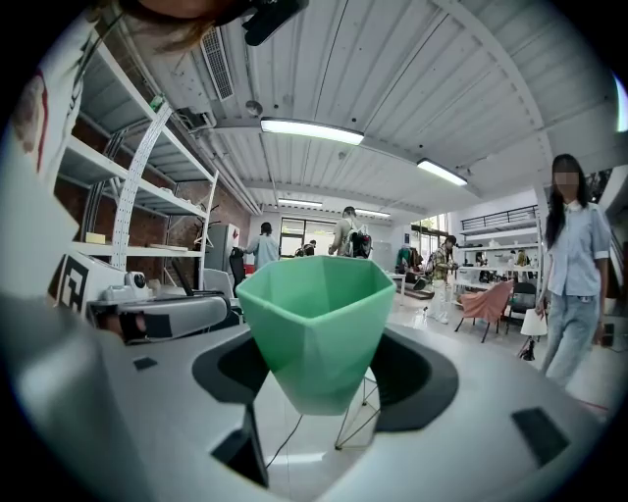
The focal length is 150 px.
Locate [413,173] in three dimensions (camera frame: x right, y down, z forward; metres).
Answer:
(1.939, -1.585, 2.558)

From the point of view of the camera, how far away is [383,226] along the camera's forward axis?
5.448 meters

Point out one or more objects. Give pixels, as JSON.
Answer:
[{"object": "cup", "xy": [317, 315]}]

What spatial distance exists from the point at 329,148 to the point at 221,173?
6.697 feet

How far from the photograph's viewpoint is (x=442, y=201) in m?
3.475

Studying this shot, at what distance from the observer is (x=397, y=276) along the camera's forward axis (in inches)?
131.68

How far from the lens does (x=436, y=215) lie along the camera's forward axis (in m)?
4.130

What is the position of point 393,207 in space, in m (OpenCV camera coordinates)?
(2.254, -1.284, 4.131)

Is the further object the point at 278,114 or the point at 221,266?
the point at 221,266

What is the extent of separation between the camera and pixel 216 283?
146.0 centimetres

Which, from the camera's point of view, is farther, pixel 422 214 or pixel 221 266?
pixel 422 214

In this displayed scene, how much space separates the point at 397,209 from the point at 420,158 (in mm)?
2302

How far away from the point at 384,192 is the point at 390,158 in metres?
1.451

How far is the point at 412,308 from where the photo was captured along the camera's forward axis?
3.082 metres

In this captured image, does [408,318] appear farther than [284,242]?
No

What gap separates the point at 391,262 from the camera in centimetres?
544.5

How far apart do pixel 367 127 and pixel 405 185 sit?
1989mm

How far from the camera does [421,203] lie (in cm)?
389.6
